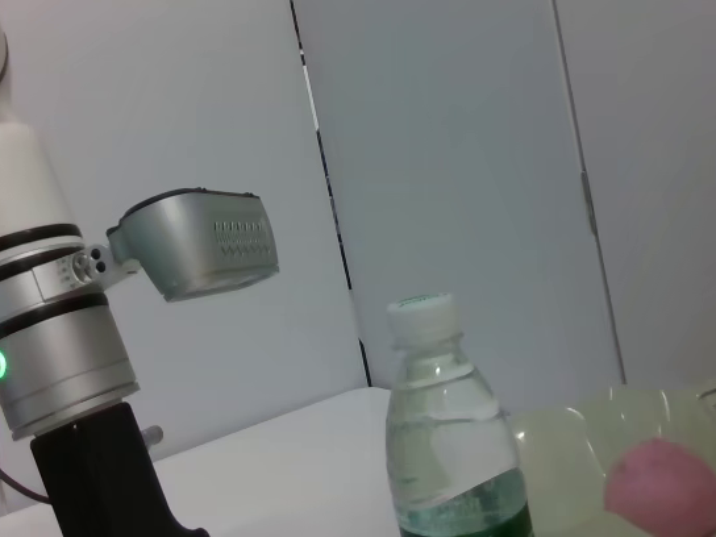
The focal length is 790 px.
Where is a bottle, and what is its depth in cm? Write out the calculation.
Position in the image: (453, 458)
Opposite edges: (387, 431), (501, 411)
Size in the image = sqrt((501 - 387)^2 + (431 - 411)^2) = 116 px
True size ≈ 5.2 cm
Depth = focal length * true size / size in the image = 790 * 5.2 / 116 = 35.4 cm
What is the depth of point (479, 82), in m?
0.674
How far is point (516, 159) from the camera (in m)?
0.655
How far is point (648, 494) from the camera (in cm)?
44.5
